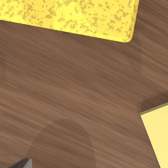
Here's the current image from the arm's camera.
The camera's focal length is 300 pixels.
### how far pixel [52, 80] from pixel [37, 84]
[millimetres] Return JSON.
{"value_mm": 9}

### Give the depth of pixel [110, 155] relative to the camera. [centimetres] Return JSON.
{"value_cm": 17.9}

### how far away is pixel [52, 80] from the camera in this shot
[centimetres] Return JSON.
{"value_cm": 17.4}

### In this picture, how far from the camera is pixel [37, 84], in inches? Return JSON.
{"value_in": 6.9}

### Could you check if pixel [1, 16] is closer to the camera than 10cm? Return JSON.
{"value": false}

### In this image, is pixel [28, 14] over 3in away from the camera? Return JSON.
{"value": true}

